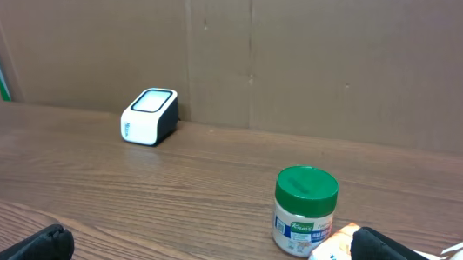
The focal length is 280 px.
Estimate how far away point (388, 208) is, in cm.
39.0
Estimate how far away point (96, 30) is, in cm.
70.7
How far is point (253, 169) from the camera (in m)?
0.494
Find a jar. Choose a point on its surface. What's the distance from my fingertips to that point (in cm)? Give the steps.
Where the fingertips would meet: pixel (217, 240), depth ≈ 9.5 cm
Jar: pixel (305, 194), depth ≈ 29.0 cm
Ahead = object depth - fingertip depth = 29.0 - 9.5 = 19.5 cm
Right of the fingertips ≈ 9.1 cm
Down from the fingertips ≈ 2.4 cm
Distance = √(ahead² + right² + down²) = √(19.5² + 9.1² + 2.4²) = 21.7 cm
